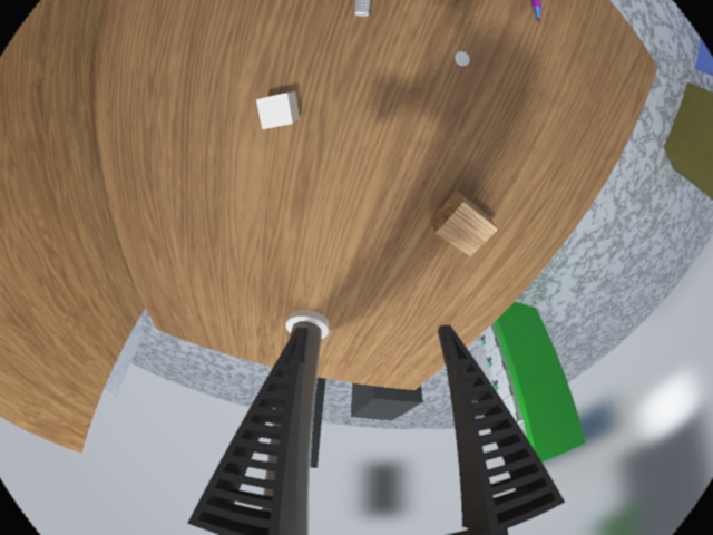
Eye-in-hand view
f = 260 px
How far is the cube at [279, 109] from where the fingertips are in inches? 9.7 in.
How far am I from the point at [163, 65], measured at the fingertips in inches? 16.3 in.
Along the gripper's axis, how far is the coin ahead of the jaws in inches? 9.4 in.
Right or left: which way to slide the gripper toward the coin? Right.
Tell me if the point at [403, 18] is further right than the fingers. Yep.
Do you know how far the fingertips are from the block at [462, 224] in inches? 9.9 in.
